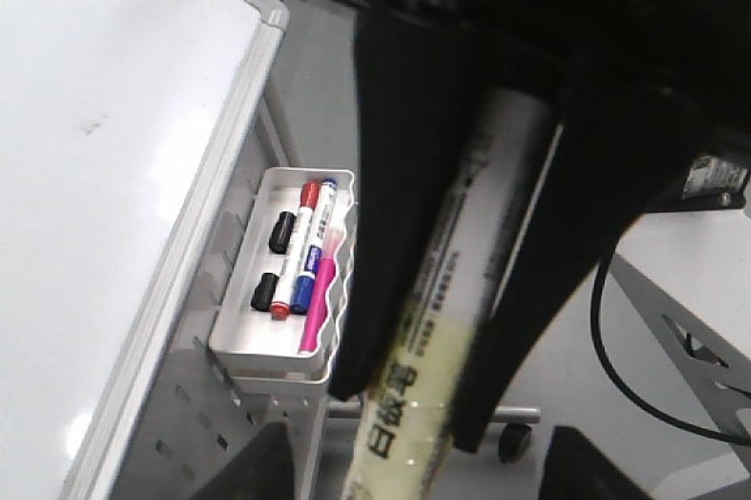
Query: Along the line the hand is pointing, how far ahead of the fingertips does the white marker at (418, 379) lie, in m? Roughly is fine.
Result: 0.01 m
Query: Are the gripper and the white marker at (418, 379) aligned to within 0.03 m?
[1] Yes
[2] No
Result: [1]
